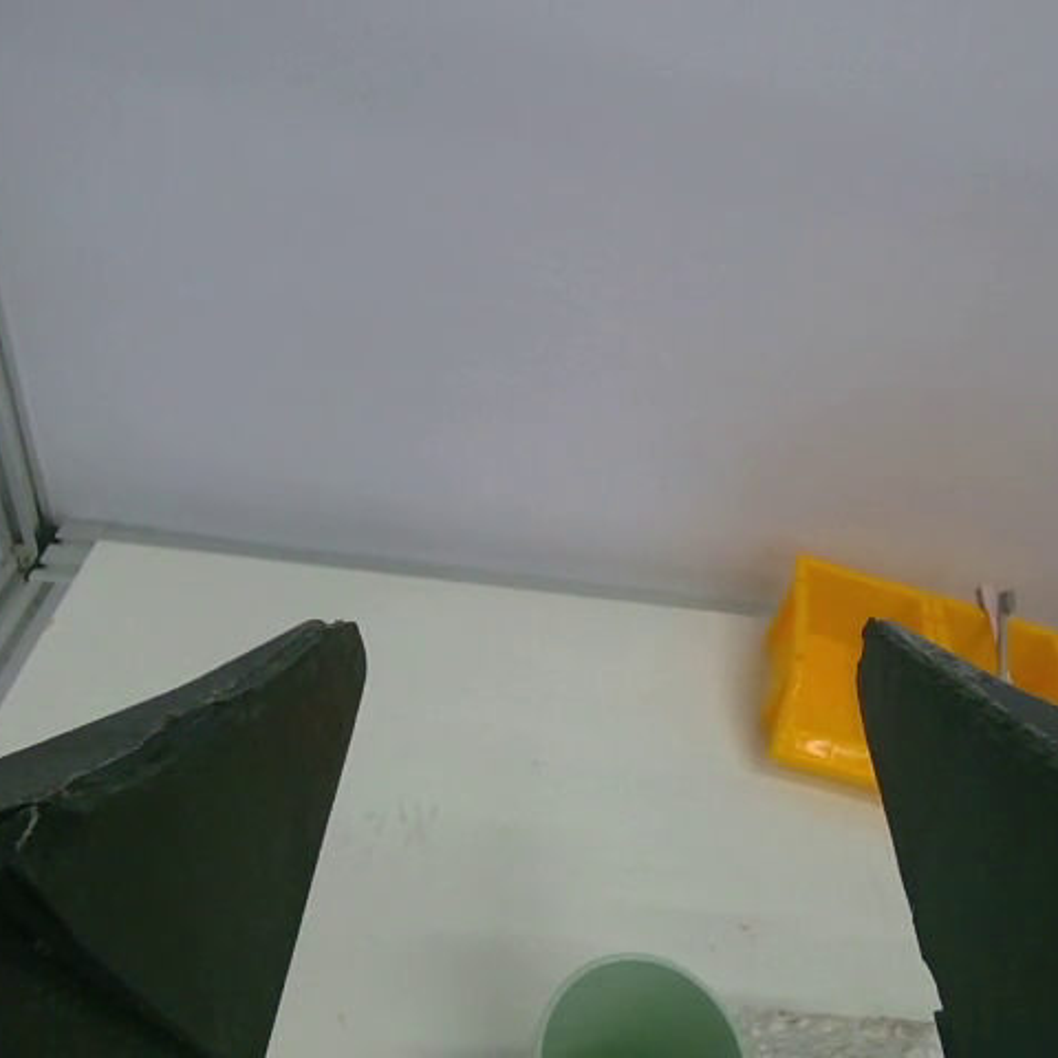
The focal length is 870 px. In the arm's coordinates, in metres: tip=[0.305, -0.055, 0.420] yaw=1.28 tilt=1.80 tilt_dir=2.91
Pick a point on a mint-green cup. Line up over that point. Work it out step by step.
Mint-green cup: at (635, 1015)
Spot straight below the gripper: below the picture
Error right in the picture ≈ 0.081 m
Error up in the picture ≈ 0.068 m
Picture right, in the arm's axes = (cos(yaw), sin(yaw)) = (cos(1.28), sin(1.28)) = (0.287, 0.958)
Picture up, in the arm's axes = (-sin(yaw), cos(yaw)) = (-0.958, 0.287)
Move = error right × picture right + error up × picture up = 0.081 × (0.287, 0.958) + 0.068 × (-0.958, 0.287) = (-0.042, 0.097) m
Target = tip + move = (0.305, -0.055) + (-0.042, 0.097) = (0.263, 0.042) m
Length of the move = √((-0.042)² + 0.097²) = 0.106 m
Lined up already (within 0.02 m)? 0.106 ≥ 0.02, so no
